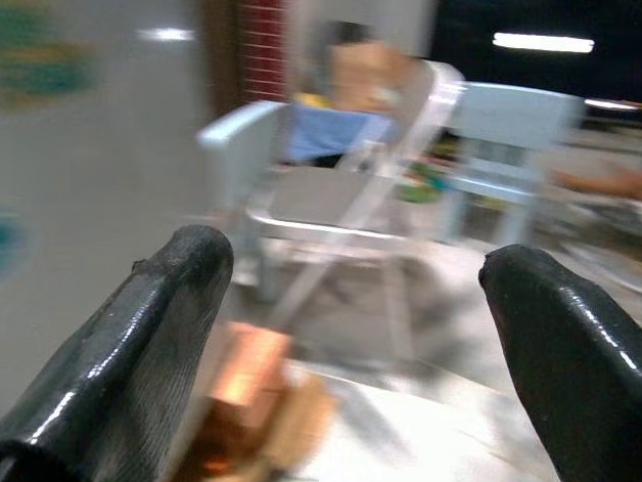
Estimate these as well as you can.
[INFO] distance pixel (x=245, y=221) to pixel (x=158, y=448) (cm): 94.9
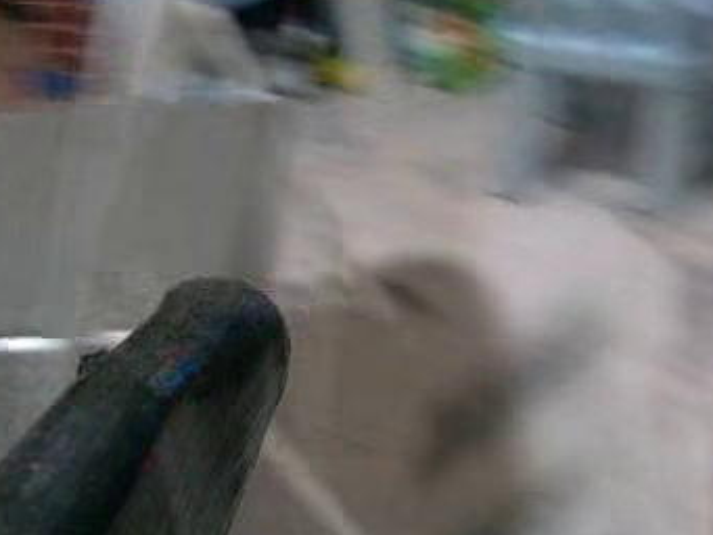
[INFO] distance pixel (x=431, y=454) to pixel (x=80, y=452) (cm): 92.8
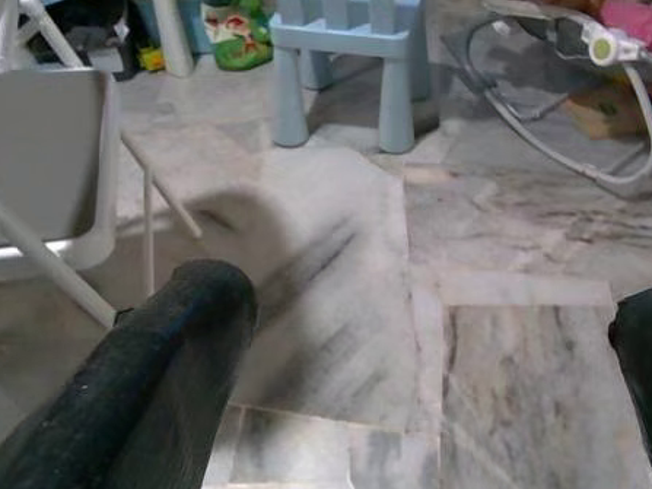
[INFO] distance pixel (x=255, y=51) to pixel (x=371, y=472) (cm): 107.8
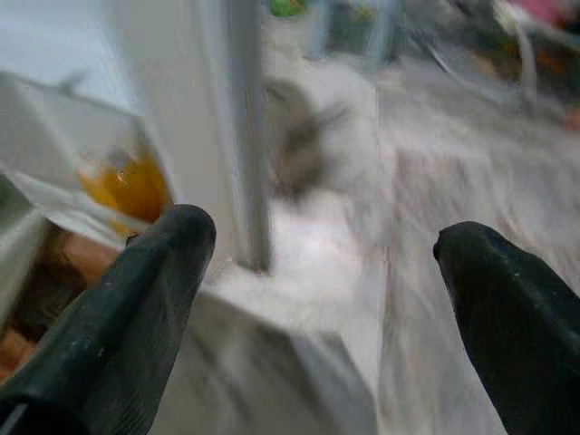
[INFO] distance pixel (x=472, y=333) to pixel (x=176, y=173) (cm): 39.4
